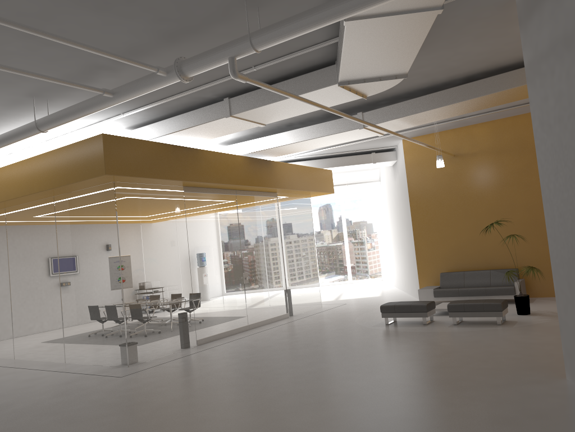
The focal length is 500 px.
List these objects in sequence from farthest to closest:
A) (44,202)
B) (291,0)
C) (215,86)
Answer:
(44,202)
(215,86)
(291,0)

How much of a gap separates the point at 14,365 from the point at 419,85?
31.4 feet

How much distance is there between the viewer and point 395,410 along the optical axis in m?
5.18

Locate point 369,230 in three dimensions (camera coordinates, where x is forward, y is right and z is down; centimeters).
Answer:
(2190, 359, 63)

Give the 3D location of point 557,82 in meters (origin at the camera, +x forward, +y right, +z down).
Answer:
(5.17, 2.80, -1.38)

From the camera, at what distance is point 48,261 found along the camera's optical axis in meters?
10.0

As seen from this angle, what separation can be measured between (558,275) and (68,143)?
9589 millimetres

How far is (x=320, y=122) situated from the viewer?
11143mm

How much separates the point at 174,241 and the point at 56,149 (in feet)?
8.95

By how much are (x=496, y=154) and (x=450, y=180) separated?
130 centimetres

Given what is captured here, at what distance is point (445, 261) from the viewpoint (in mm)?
13334

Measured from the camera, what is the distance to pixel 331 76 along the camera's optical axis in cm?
737

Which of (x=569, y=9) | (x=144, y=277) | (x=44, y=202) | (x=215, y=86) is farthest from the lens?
(x=44, y=202)

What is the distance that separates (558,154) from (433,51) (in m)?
2.93

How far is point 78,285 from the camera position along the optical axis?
373 inches

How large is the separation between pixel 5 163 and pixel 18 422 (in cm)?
786

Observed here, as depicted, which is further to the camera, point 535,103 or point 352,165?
point 352,165

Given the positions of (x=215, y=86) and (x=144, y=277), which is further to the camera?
(x=144, y=277)

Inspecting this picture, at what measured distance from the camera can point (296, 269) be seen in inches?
534

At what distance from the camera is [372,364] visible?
718 centimetres

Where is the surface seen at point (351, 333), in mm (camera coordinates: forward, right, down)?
(9848, 1260, 2315)

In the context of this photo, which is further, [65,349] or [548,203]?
[65,349]

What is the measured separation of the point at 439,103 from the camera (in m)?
9.05
